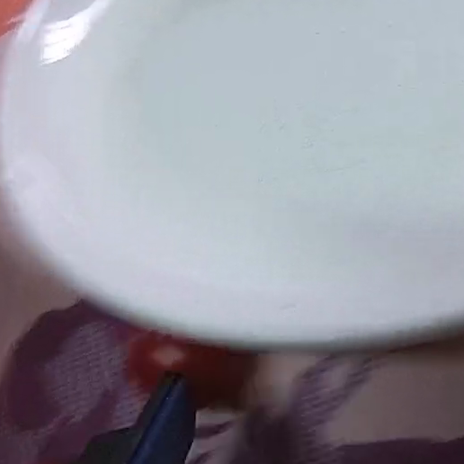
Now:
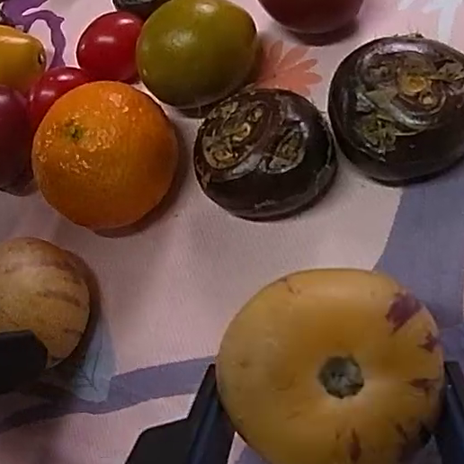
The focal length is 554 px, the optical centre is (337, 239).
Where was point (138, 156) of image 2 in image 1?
out of view
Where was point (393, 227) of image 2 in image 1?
out of view
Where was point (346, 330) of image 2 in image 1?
out of view
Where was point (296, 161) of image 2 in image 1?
out of view
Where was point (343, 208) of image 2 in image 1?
out of view
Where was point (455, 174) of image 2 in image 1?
out of view
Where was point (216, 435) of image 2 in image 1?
on the gripper
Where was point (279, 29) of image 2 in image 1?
out of view
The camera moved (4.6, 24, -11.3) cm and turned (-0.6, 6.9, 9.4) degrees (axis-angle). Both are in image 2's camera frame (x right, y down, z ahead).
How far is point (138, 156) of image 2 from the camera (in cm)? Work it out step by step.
In image 1: out of view, so can't triangulate
Depth by eye ~ 15.1 cm
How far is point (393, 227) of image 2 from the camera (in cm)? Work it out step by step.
In image 1: out of view, so can't triangulate
Depth by eye ~ 15.9 cm
